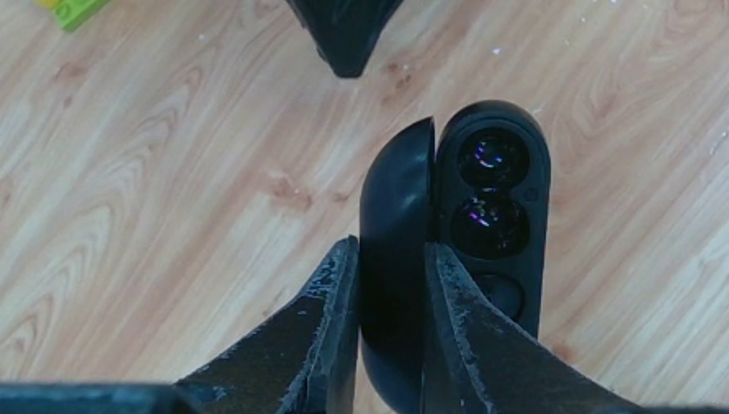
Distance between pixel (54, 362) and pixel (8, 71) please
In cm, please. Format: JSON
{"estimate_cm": 19.9}

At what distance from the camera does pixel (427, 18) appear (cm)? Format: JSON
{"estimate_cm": 39.0}

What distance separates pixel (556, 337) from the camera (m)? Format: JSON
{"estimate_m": 0.346}

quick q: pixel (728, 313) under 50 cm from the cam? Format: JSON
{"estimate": true}

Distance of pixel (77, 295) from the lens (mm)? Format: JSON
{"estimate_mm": 444}

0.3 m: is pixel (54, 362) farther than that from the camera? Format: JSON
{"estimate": true}

